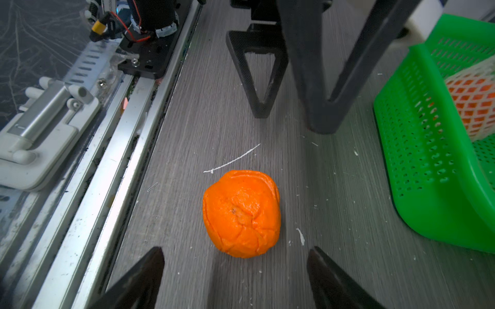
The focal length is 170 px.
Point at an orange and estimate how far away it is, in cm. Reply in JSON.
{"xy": [241, 201], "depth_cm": 13.2}
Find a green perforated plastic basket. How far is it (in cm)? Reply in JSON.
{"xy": [440, 169], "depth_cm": 15.1}
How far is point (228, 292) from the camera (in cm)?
15.7
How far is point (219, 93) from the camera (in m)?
0.253
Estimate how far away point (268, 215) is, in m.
0.129
